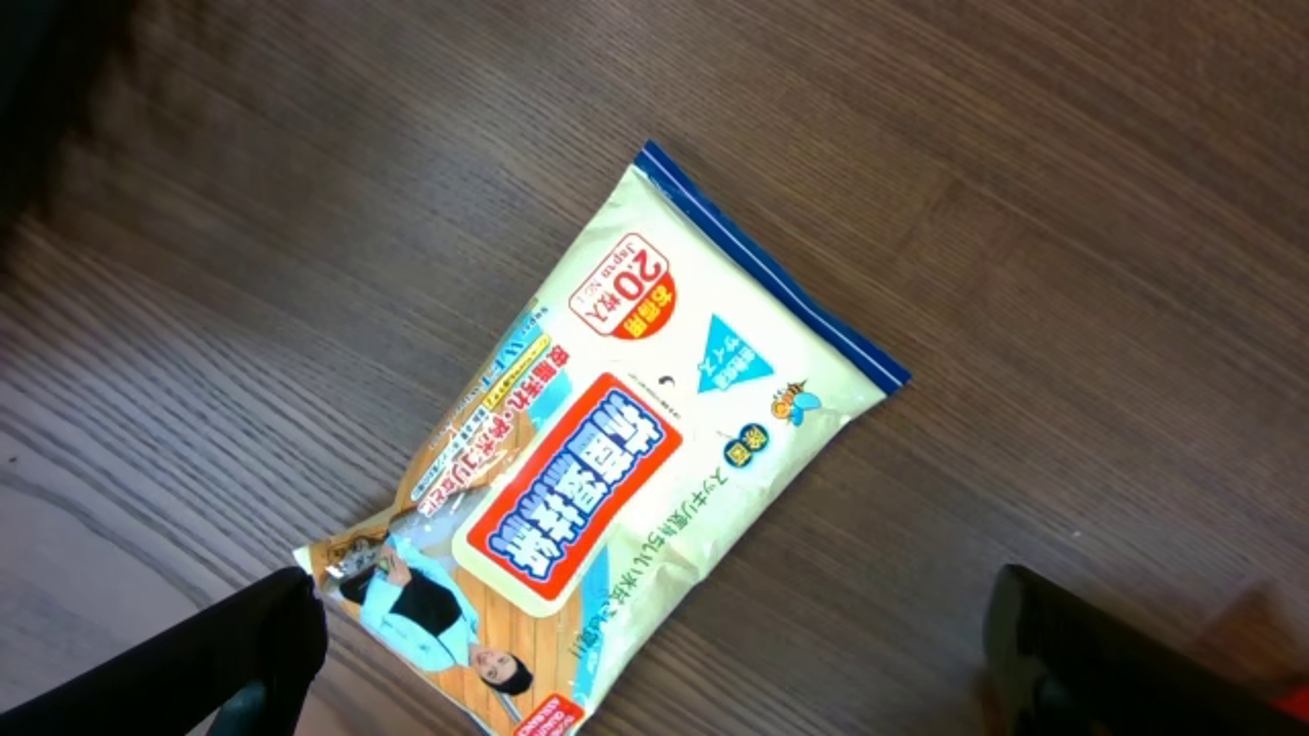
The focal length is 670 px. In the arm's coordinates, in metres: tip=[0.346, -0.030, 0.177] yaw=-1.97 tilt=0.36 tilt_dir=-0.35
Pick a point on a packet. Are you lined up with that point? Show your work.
Packet: at (669, 381)
Where the gripper would land: (661, 417)
Error right in the image: about 0.003 m
Error up in the image: about 0.014 m
Image right, in the arm's axes = (cos(yaw), sin(yaw)) = (cos(-1.97), sin(-1.97)) = (-0.389, -0.921)
Image up, in the arm's axes = (-sin(yaw), cos(yaw)) = (0.921, -0.389)
Move = error right * image right + error up * image up = 0.003 * (-0.389, -0.921) + 0.014 * (0.921, -0.389) = (0.012, -0.008) m
Goal = tip + move = (0.346, -0.030) + (0.012, -0.008) = (0.358, -0.038) m
Length of the move = sqrt(0.012^2 + (-0.008)^2) = 0.014 m
Lined up (within 0.02 m)? 0.014 < 0.02, so yes
